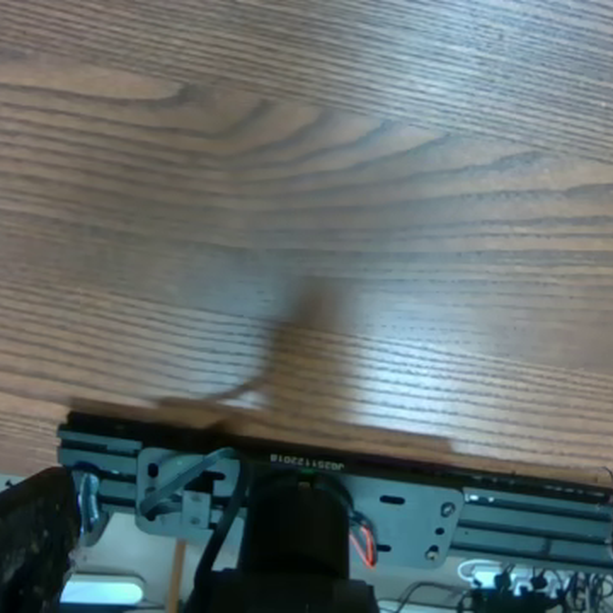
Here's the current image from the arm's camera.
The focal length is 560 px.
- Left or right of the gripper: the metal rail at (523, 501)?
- Right
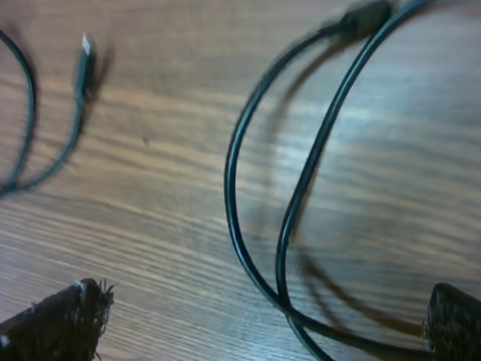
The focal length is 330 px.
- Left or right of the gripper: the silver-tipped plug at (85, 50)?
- Left
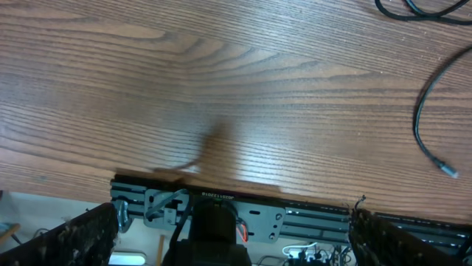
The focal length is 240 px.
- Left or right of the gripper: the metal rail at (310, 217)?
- Right
